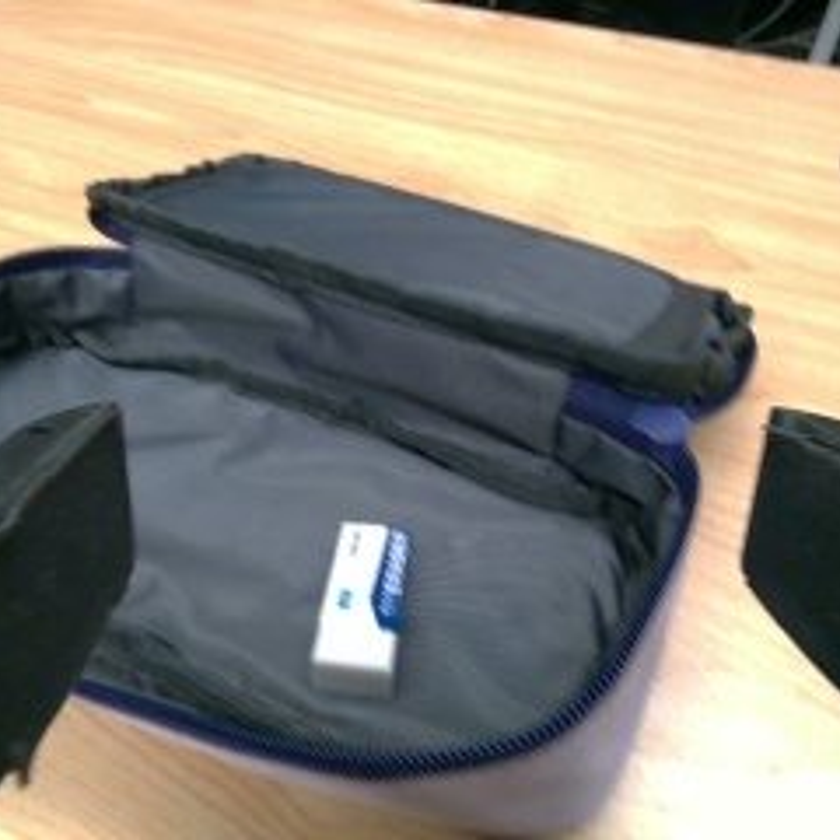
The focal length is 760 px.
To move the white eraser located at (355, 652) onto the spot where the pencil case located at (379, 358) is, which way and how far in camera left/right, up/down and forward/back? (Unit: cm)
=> 0.6 centimeters to the right / 7.2 centimeters up / 4.1 centimeters forward
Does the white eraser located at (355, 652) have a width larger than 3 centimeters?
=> no
